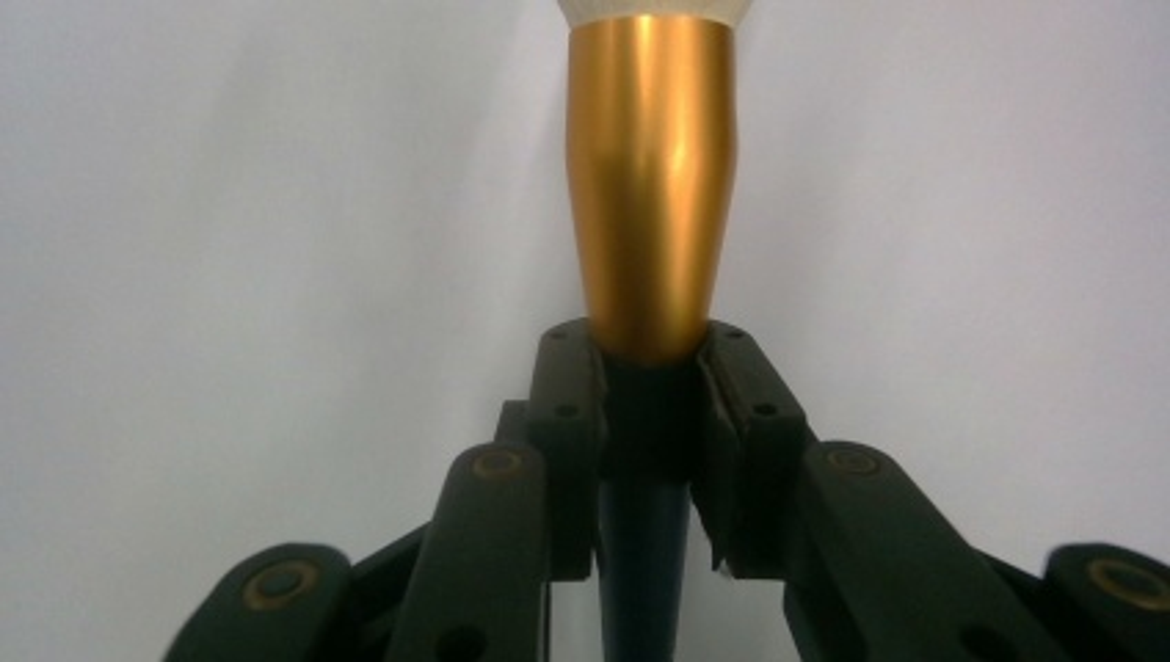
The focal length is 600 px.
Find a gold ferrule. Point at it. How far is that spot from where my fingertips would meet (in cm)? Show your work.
Where the fingertips would meet: at (636, 371), depth ≈ 11.4 cm
Gold ferrule: at (652, 62), depth ≈ 7.1 cm
Ahead = object depth - fingertip depth = 7.1 - 11.4 = -4.3 cm
Right of the fingertips ≈ -0.2 cm
Down from the fingertips ≈ -3.9 cm
Straight-line distance = √(ahead² + right² + down²) = √((-4.3)² + (-0.2)² + (-3.9)²) = 5.8 cm
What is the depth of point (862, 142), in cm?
16.3
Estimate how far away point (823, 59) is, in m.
0.163
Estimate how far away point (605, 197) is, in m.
0.076
